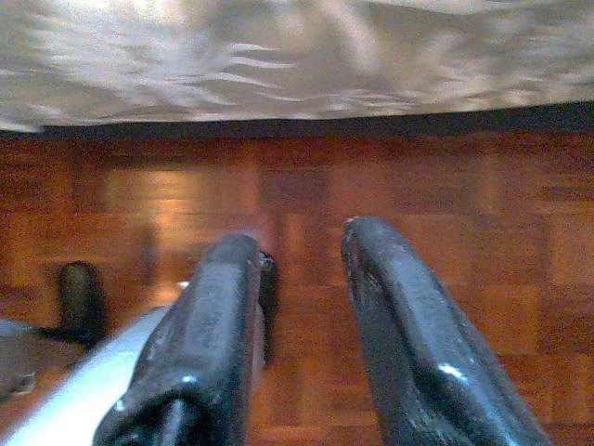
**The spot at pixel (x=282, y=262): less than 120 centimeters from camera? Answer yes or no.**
yes

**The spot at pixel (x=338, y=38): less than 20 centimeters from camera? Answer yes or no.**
no

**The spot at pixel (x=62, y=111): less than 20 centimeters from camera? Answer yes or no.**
no

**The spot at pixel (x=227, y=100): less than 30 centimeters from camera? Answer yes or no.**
no

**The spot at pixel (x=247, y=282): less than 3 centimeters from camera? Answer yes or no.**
no

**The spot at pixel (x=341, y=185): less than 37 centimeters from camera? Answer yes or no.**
no

